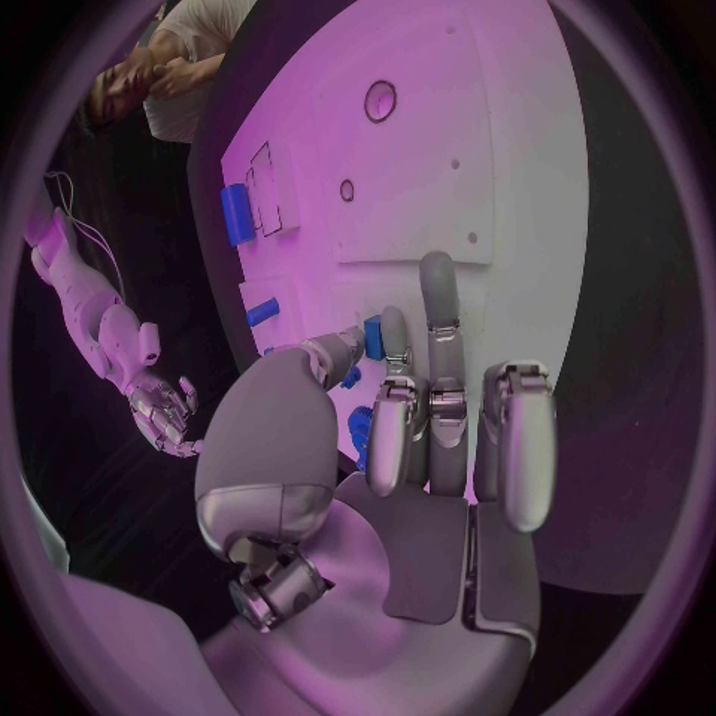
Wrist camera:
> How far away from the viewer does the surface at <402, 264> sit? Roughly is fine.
Estimated at 12cm.
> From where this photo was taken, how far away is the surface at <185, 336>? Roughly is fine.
Depth: 72cm.
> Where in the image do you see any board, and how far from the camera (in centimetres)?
<448, 166>, 8cm
